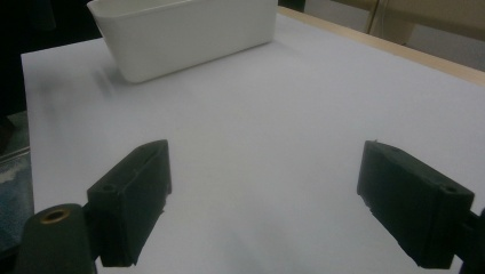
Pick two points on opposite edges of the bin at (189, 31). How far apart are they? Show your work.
True size ≈ 25.8 cm
Opposite edges: (105, 41), (270, 41)
Size in the image = 270 - 105 = 165 px
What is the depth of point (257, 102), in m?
0.314
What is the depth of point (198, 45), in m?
0.367
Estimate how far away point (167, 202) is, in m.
0.213
